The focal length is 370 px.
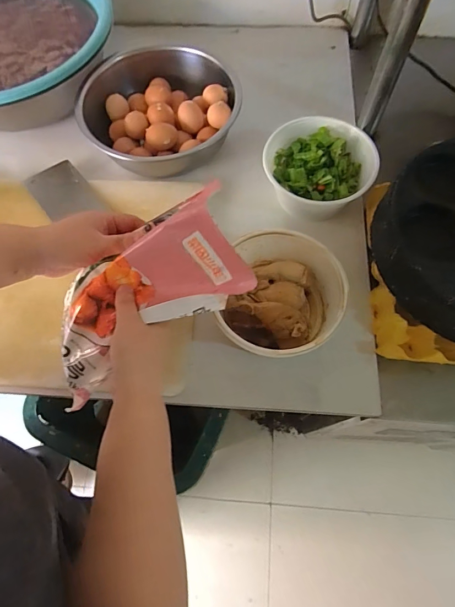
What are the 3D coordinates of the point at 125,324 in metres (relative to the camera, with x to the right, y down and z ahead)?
(-0.096, 0.020, 0.354)

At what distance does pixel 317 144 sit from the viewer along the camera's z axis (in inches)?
21.54

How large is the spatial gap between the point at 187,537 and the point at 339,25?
1.314 m

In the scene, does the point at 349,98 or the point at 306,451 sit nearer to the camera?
the point at 349,98

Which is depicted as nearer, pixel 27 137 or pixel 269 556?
pixel 27 137

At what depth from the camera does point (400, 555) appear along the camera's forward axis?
1043 millimetres

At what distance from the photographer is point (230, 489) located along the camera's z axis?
112.9cm

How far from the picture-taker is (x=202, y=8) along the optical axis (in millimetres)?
703

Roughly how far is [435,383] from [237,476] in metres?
0.807

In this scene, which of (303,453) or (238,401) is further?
(303,453)

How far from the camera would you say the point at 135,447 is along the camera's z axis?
12.68 inches

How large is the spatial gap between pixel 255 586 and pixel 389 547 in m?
0.394

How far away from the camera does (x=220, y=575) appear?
3.489ft

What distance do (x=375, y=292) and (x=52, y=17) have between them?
71.0 cm

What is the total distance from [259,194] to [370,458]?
950 mm

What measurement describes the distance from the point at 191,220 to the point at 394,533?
3.811 ft

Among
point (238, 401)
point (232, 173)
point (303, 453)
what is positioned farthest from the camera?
point (303, 453)

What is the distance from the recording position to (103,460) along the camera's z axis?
31.6 cm

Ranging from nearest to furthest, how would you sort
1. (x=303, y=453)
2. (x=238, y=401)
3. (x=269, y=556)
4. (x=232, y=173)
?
(x=238, y=401)
(x=232, y=173)
(x=269, y=556)
(x=303, y=453)

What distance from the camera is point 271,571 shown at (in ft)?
3.482

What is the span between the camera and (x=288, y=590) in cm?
103.2

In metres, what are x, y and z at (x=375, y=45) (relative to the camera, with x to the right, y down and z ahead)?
(0.290, -0.504, 0.730)

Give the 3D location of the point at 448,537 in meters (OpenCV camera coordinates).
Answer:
(0.628, 0.666, 1.062)
